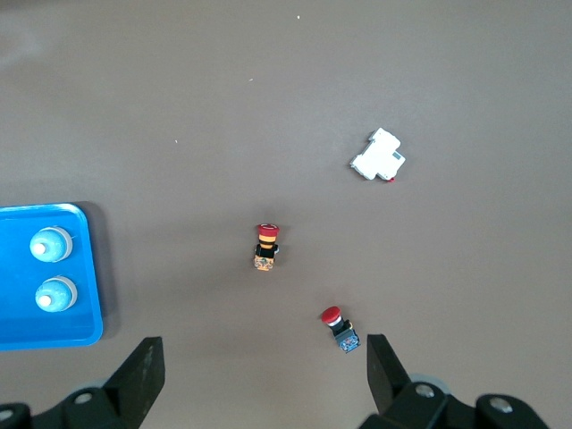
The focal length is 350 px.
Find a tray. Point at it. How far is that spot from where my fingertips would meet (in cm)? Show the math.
Where the fingertips would meet: pixel (265, 341), depth ≈ 16.4 cm
Tray: pixel (27, 326), depth ≈ 65.5 cm
Forward = object depth - fingertip depth = 65.5 - 16.4 = 49.1 cm
Right of the fingertips ≈ -48.8 cm
Down from the fingertips ≈ 15.2 cm
Total distance = √(forward² + right² + down²) = √(49.1² + (-48.8)² + 15.2²) = 70.9 cm
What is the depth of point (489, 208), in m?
0.599
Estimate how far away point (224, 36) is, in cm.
57.5
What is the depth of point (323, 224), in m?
0.613
